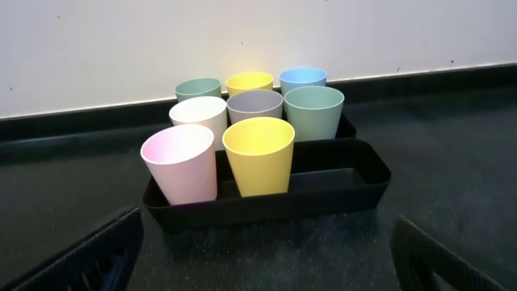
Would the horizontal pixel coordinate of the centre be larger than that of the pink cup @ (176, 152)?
yes
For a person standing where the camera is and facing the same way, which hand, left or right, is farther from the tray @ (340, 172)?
left
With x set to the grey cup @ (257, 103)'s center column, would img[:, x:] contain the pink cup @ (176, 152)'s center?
no
